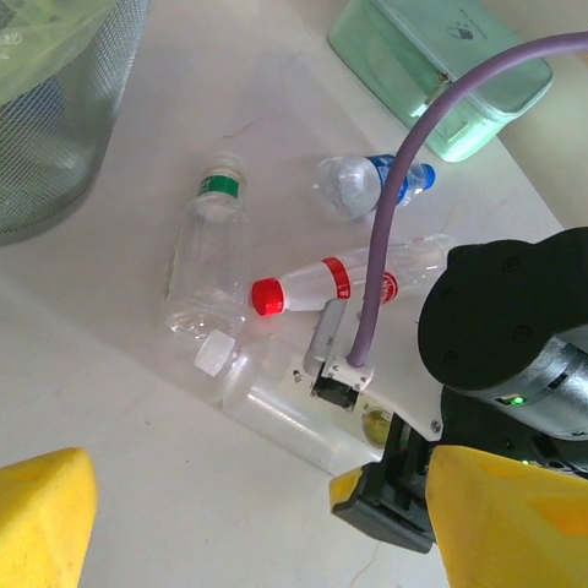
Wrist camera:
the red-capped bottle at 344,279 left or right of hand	right
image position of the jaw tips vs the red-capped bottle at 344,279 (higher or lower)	lower
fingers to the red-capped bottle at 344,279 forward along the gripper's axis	30.1 cm
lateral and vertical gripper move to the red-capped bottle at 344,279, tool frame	7.3 cm to the right; 9.3 cm down
